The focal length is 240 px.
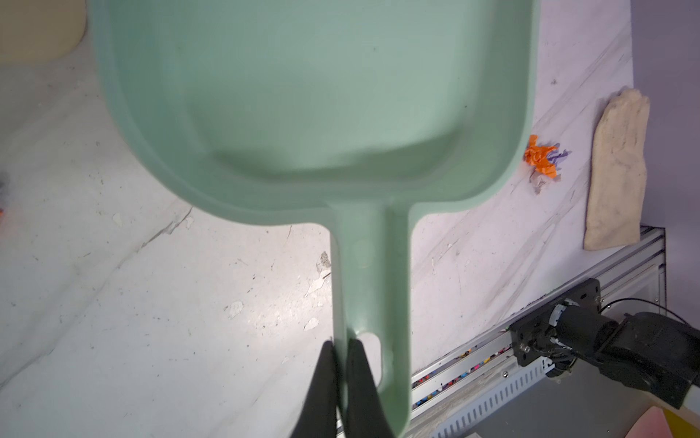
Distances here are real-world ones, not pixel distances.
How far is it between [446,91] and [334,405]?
0.12 m

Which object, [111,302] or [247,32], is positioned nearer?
[247,32]

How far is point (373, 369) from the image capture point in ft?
0.79

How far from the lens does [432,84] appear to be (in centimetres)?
10.9

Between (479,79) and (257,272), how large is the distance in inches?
9.48

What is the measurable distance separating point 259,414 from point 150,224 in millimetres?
222

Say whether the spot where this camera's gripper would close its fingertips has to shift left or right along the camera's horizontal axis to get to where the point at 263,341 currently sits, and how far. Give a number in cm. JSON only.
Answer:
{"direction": "left", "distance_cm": 8.7}

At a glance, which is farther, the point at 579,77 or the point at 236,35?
the point at 579,77

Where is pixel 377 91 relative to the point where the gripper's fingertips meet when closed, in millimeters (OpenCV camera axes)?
(16, -102, 14)

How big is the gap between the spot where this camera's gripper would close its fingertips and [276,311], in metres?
0.20

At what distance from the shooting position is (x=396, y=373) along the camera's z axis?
0.295 feet

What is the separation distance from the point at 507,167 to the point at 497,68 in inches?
1.61

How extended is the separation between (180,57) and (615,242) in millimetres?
642

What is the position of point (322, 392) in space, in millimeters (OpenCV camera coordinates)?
(-5, 43, 65)

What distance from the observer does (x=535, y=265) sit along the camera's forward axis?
1.272ft

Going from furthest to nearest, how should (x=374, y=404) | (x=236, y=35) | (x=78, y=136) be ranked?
(x=78, y=136) > (x=236, y=35) > (x=374, y=404)

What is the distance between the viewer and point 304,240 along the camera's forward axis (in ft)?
0.89

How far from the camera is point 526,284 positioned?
0.39 m

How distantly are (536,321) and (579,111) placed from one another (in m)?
0.32

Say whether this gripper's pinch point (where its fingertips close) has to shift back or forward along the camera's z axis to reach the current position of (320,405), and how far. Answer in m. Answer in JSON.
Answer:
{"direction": "back", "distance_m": 0.033}

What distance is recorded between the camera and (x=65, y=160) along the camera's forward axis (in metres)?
0.20

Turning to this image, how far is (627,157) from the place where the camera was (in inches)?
16.31

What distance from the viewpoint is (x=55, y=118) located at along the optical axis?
0.20 metres

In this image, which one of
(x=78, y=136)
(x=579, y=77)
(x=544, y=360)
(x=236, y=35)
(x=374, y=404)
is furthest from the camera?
(x=544, y=360)

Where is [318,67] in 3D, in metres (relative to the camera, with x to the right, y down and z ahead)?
(-0.011, -0.059, 0.104)

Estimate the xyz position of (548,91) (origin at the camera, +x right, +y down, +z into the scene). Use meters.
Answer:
(0.301, -0.172, 0.361)
